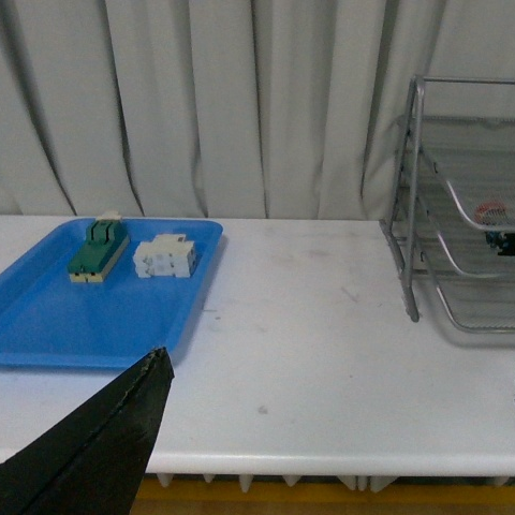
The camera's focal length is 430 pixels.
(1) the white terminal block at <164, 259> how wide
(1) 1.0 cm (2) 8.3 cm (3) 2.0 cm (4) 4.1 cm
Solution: 2
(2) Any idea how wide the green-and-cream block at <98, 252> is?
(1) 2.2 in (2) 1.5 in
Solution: 1
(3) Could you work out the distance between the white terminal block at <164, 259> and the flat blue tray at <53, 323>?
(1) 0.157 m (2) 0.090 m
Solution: 1
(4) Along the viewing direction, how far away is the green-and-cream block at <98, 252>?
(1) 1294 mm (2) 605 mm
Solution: 2
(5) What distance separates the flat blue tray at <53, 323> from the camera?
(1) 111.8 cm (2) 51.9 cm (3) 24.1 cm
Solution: 2
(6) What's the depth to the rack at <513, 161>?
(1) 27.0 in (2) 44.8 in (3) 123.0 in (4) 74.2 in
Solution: 1
